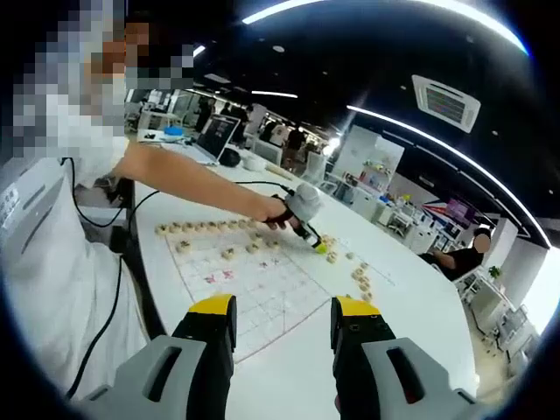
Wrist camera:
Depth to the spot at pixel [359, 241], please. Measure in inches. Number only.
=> 27.8
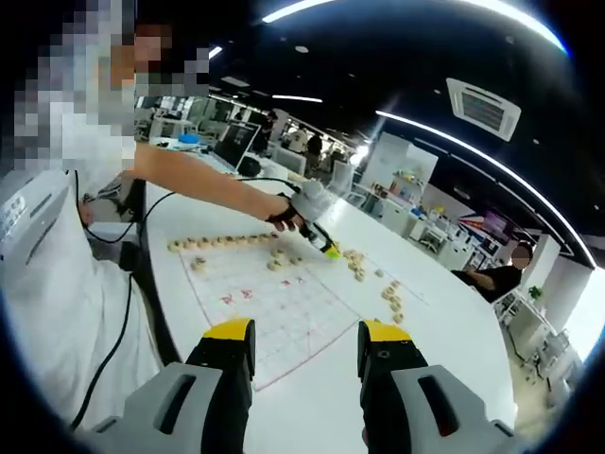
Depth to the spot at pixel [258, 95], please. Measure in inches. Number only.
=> 184.7
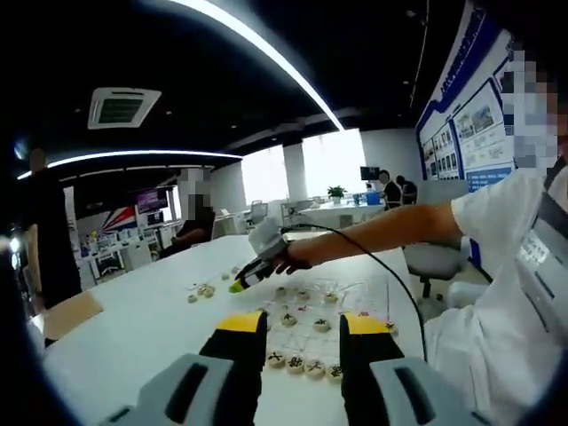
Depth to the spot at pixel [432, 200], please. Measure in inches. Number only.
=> 46.1
